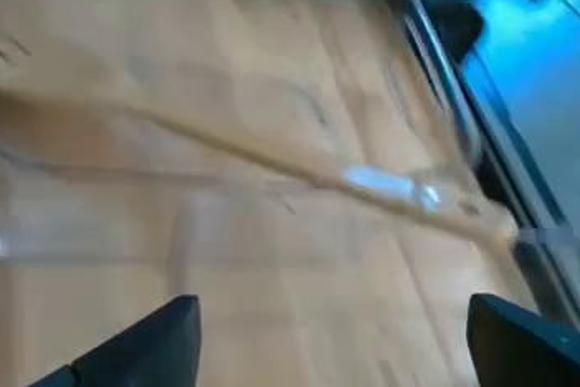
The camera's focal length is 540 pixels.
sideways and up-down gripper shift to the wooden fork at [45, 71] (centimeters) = left 15.3, up 2.9
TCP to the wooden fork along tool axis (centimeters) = 22.1
